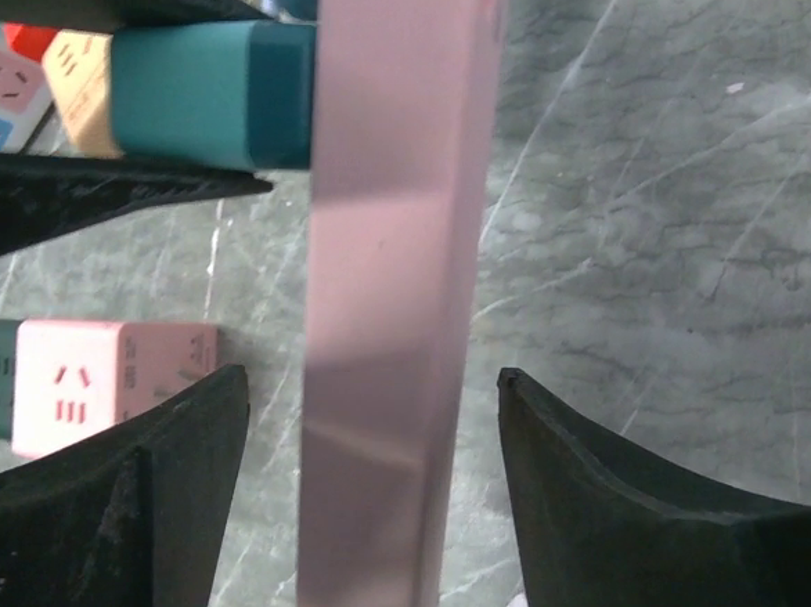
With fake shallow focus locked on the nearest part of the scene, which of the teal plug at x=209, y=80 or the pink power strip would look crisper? the teal plug
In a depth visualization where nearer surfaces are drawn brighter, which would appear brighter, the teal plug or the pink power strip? the teal plug
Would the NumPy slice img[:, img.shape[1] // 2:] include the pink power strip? no
